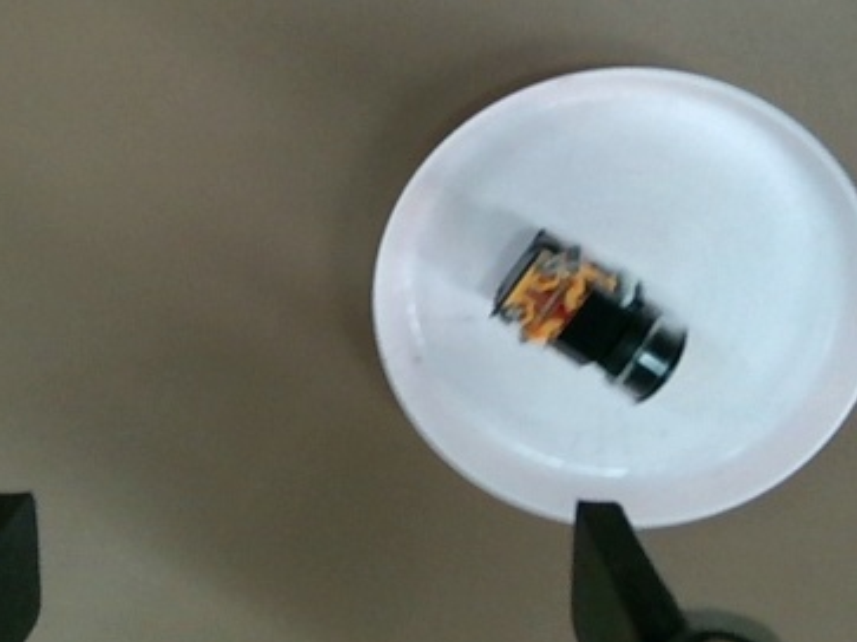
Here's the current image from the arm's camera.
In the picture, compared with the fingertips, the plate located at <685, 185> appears higher.
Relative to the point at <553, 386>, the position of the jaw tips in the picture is lower.
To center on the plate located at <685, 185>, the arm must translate right.
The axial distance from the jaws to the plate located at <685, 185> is 0.179 meters.
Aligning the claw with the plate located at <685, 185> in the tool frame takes 0.128 meters right and 0.041 meters up.
